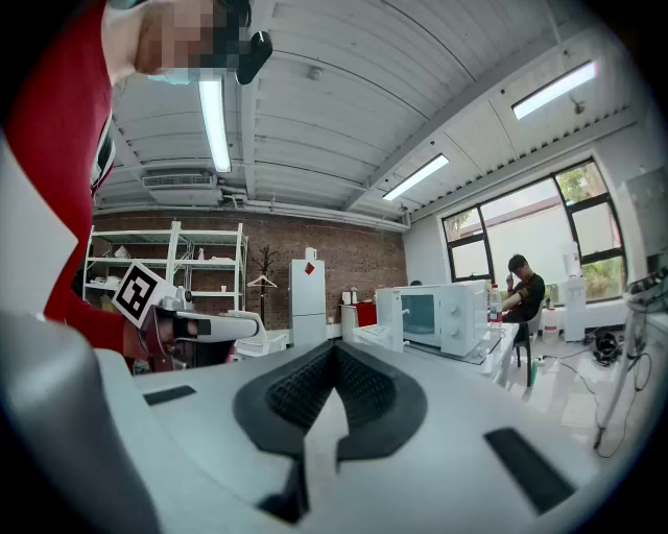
**I'm checking: the microwave at pixel column 440, row 315 further than 0.2 m from the camera?**
Yes

**I'm checking: point column 336, row 299 further than 1 m from the camera?**
Yes

**I'm checking: point column 364, row 275 further than 2.6 m from the camera?**
Yes

**I'm checking: point column 249, row 269 further than 2 m from the camera?**
Yes

**I'm checking: point column 466, row 261 further than 2 m from the camera?**
Yes

**I'm checking: point column 261, row 175 further than 1 m from the camera?**
Yes

